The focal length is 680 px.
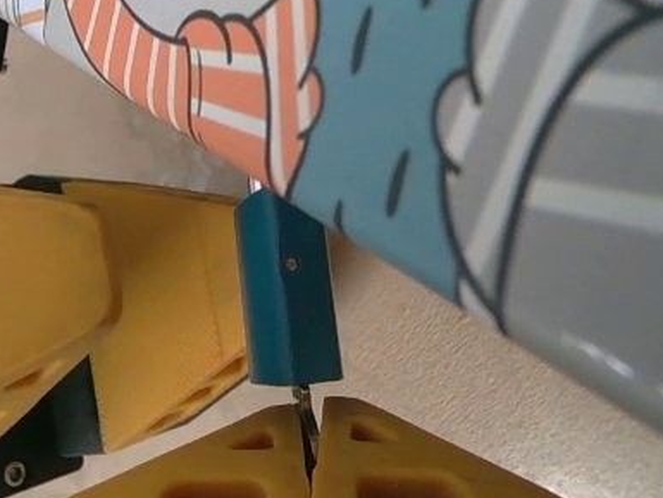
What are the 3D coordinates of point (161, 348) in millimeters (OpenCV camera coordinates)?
(-32, 19, 130)

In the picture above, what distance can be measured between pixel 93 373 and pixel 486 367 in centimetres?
7.9

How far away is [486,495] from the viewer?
70 mm

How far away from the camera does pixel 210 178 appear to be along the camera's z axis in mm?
188

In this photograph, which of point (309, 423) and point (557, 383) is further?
point (557, 383)

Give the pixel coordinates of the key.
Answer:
(303,404)

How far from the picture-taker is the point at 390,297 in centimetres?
14.0

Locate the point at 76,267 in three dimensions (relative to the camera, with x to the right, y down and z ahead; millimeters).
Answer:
(-30, 2, 79)

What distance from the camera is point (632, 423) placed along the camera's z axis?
0.104 metres

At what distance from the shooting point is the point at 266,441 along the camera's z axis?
82 mm

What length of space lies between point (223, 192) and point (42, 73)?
0.514ft

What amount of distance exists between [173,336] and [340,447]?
0.188ft

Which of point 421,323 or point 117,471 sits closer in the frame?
point 421,323

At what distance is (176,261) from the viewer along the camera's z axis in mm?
126

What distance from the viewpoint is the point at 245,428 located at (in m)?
0.084

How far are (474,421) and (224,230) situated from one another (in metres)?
0.057

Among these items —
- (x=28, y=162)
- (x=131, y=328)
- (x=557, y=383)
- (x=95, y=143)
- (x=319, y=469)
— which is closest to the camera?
(x=319, y=469)

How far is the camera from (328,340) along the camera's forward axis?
8.4 centimetres
